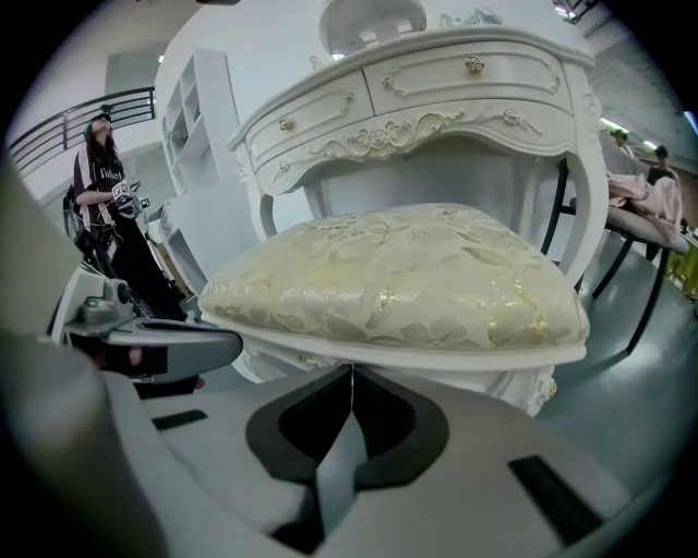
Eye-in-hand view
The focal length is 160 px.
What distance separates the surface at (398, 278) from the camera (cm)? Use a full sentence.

The camera sees the surface at (398, 278) at a depth of 10.7 cm.

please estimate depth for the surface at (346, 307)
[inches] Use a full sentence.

The surface at (346, 307) sits 4.3 in from the camera.

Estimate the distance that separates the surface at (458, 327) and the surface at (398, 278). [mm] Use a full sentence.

The Euclidean distance from the surface at (458, 327) to the surface at (398, 278) measures 50 mm.

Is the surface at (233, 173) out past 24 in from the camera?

yes

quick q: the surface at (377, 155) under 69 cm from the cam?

yes

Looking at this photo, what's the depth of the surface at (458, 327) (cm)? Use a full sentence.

The camera sees the surface at (458, 327) at a depth of 8.9 cm.

